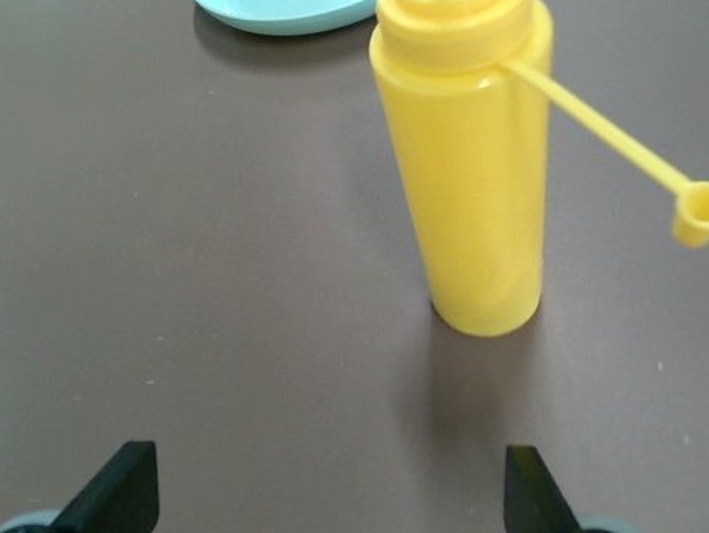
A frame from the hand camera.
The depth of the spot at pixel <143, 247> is 13 in.
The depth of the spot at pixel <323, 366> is 10 in.
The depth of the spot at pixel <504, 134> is 6 in.
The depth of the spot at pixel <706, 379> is 9 in.
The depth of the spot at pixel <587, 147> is 11 in.
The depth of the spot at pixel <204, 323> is 11 in.
